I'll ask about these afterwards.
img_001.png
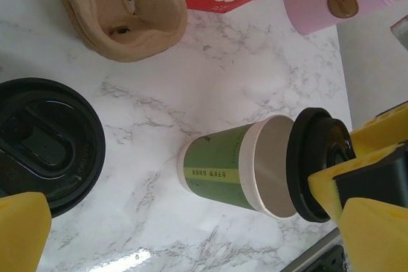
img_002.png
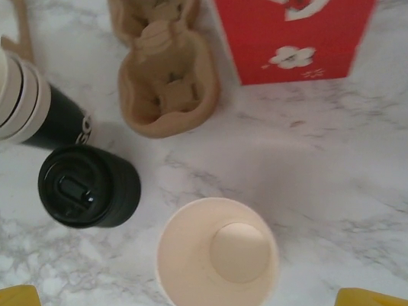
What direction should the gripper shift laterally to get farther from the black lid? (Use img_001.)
left
